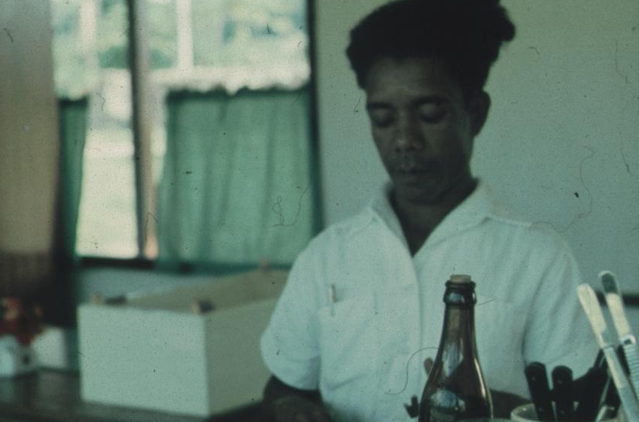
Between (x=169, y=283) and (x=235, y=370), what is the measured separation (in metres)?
2.21

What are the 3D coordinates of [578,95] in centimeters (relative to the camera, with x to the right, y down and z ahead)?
(45, -20, 191)

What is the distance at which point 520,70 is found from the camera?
2.05 metres

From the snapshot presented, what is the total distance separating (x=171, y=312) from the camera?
2.30 meters

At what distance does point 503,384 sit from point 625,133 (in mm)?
529

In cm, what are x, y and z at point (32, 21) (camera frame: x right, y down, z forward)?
(-121, -80, 466)

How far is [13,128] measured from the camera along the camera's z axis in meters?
4.70

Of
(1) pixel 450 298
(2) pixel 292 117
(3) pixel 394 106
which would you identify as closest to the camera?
(1) pixel 450 298

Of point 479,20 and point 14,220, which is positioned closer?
point 479,20

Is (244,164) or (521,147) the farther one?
(244,164)

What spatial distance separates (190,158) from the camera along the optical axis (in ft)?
15.0

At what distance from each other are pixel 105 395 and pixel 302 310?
0.72 m

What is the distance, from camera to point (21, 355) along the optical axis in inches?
107

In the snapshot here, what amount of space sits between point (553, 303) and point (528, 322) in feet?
0.16

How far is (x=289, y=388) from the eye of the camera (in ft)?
6.16

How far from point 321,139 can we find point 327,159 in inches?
4.2

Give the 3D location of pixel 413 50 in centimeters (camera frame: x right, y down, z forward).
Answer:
(15, -26, 177)

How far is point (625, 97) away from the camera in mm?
1864

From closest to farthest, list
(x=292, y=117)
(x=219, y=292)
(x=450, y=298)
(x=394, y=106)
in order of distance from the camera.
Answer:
(x=450, y=298), (x=394, y=106), (x=219, y=292), (x=292, y=117)

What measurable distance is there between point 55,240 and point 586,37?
3.19 metres

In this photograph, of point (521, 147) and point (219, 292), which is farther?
point (219, 292)

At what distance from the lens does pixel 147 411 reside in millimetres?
2347

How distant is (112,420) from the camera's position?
90.2 inches
